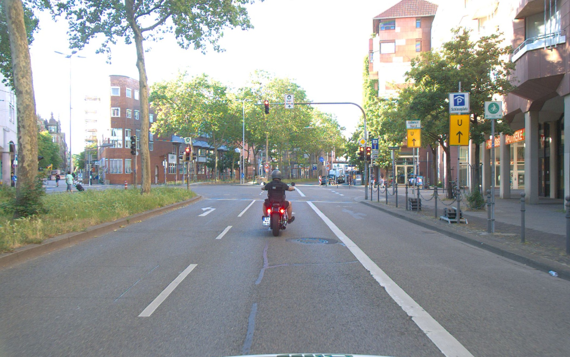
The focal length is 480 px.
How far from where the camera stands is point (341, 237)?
11947 mm

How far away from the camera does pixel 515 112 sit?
2609 cm

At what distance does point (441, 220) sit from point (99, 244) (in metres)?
10.1

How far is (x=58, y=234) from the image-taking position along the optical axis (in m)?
10.5

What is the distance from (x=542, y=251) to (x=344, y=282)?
4.49 metres

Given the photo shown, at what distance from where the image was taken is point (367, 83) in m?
73.0

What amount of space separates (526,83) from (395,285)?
16327 mm

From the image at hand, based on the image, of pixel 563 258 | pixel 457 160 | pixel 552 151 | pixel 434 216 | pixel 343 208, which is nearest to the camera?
pixel 563 258

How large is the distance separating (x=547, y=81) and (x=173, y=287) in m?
17.7

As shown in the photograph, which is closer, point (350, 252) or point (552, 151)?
point (350, 252)

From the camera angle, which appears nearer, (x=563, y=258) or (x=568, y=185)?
(x=563, y=258)

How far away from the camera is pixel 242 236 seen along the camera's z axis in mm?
11926

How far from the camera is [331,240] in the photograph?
11366 millimetres

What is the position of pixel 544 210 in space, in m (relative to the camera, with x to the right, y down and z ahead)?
(9.62, 1.26, 18.09)

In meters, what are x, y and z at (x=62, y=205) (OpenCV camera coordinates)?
(-7.60, 0.94, 16.04)

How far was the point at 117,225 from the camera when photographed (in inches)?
523

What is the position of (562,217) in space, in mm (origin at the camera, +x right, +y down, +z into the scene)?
(8667, 1269, 15220)

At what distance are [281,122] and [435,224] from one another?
5884cm

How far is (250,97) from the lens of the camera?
6959 cm

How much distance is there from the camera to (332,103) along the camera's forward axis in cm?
3037

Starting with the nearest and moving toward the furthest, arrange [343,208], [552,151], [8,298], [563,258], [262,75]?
[8,298] < [563,258] < [343,208] < [552,151] < [262,75]

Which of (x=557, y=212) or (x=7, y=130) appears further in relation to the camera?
(x=7, y=130)

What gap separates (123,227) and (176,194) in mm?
10195
